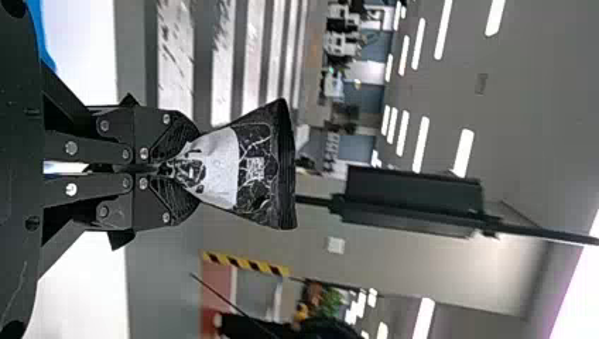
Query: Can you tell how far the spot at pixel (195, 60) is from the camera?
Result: It's 219.7 cm away.
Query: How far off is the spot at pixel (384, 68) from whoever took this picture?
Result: Close to 1350.9 cm.
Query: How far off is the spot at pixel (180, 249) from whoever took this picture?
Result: 234.4 cm or so.
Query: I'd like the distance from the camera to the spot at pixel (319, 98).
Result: The spot at pixel (319, 98) sits about 952.6 cm away.
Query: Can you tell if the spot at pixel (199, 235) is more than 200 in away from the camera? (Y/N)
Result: N
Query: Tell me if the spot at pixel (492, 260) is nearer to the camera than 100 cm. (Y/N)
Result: N
